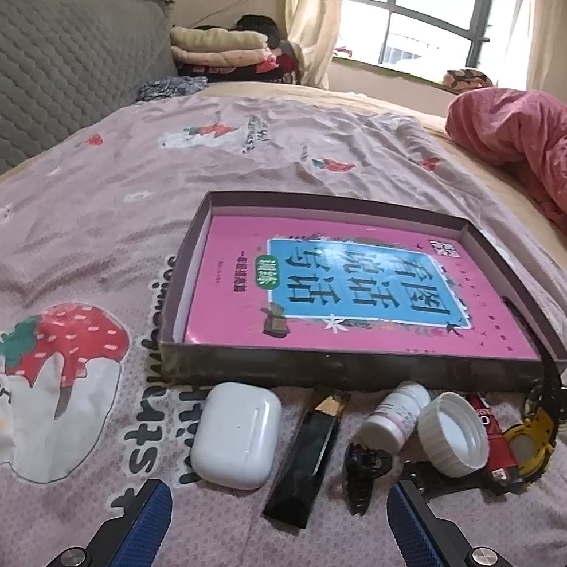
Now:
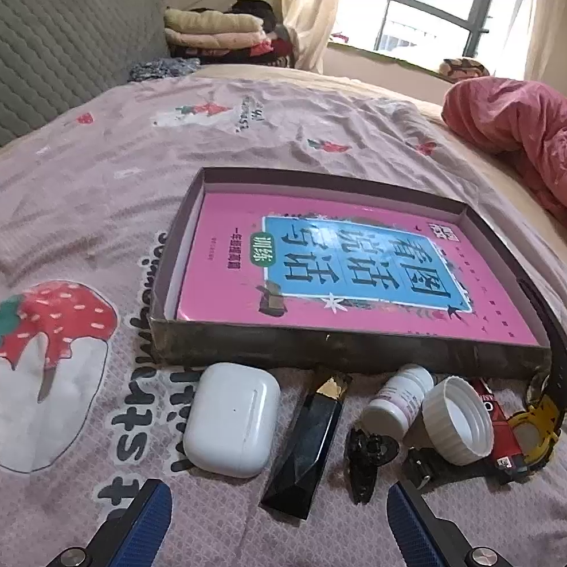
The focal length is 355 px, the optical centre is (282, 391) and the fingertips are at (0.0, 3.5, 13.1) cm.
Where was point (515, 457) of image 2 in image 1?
[510, 469]
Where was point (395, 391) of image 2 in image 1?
[392, 408]
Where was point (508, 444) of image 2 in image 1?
[504, 456]
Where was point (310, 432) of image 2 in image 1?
[309, 447]
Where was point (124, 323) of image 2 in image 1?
[135, 344]
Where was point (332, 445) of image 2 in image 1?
[331, 459]
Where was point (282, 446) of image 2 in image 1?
[284, 460]
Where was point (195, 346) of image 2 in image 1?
[202, 367]
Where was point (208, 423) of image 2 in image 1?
[214, 439]
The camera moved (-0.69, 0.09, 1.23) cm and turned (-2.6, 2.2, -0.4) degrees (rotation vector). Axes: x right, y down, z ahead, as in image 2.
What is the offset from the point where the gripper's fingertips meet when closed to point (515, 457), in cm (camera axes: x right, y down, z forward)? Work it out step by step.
In image 1: (510, 469)
Lens distortion: too large to triangulate
Depth ≈ 17.6 cm
Right of the camera ≈ 13.9 cm
Down from the camera ≈ 3.9 cm
Offset = (right, down, depth) - fingertips = (13.9, 3.9, 17.6) - (0.0, 3.5, 13.1) = (13.9, 0.4, 4.5) cm
Between the fingers? no
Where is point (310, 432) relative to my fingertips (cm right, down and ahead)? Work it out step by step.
In image 1: (309, 447)
Lens distortion: small
With the camera's turn undone = (309, 447) rotated by (2.6, -2.2, 0.4) degrees = (295, 431)
Disparity in x = 295 - 310 = -15 px
Pixels from centre = 295 - 282 = 13 px
Depth = (focal length × move right - pixels from centre × move ahead) / disparity = (355 × (-0.69) - 13 × 1.23) / (-15) = (-244.95 - 15.99) / (-15) = -260.94 / (-15) = 17.4 cm
Right of the camera = (x - centre x) × depth / focal length = (310 - 282) × 17.4 / 355 = 1.4 cm
Down from the camera = (y - centre y) × depth / focal length = (432 - 391) × 17.4 / 355 = 2.0 cm
Offset = (right, down, depth) - fingertips = (1.4, 2.0, 17.4) - (0.0, 3.5, 13.1) = (1.4, -1.5, 4.3) cm
Between the fingers? no
